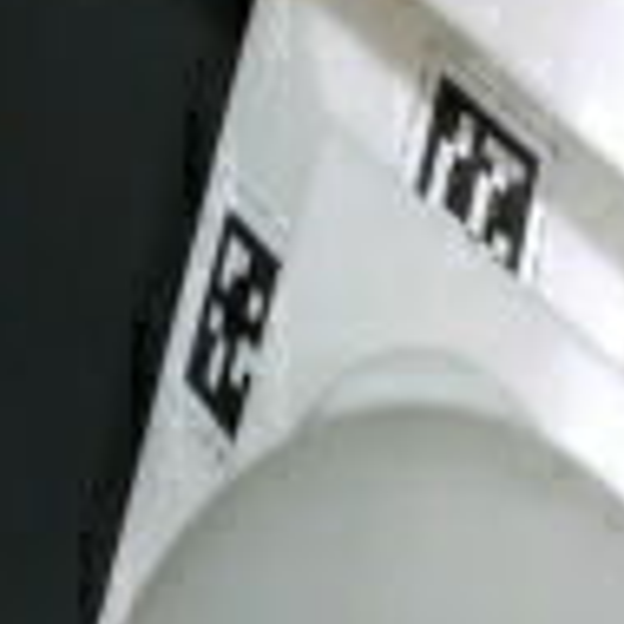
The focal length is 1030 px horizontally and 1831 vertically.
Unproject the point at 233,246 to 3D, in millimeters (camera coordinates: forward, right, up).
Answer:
(185, -14, 7)

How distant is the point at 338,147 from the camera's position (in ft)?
0.447

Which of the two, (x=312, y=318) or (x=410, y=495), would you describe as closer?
(x=410, y=495)

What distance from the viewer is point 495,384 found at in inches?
5.32

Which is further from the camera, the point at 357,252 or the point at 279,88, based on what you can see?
the point at 279,88

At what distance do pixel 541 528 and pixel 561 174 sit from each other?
12.3 centimetres

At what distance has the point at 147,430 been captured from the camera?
20.2 cm

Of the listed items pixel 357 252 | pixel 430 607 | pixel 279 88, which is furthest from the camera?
pixel 279 88

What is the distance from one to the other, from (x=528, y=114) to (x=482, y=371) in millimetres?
55

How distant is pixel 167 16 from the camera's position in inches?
7.71

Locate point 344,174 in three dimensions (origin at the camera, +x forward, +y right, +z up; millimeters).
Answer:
(136, 4, 10)

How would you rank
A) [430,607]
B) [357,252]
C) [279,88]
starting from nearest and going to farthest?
[430,607]
[357,252]
[279,88]

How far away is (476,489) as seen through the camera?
0.067 meters

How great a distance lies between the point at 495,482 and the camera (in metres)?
0.067

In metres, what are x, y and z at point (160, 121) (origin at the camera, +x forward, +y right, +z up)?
(0.197, -0.028, 0.020)

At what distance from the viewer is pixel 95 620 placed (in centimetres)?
20.6

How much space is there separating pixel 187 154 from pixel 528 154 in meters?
0.063

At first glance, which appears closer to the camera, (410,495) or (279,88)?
(410,495)

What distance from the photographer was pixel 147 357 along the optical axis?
0.201 metres

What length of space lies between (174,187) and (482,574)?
13.9 cm

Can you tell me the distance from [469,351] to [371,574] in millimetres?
73

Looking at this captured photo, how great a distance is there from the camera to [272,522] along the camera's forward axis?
0.067m
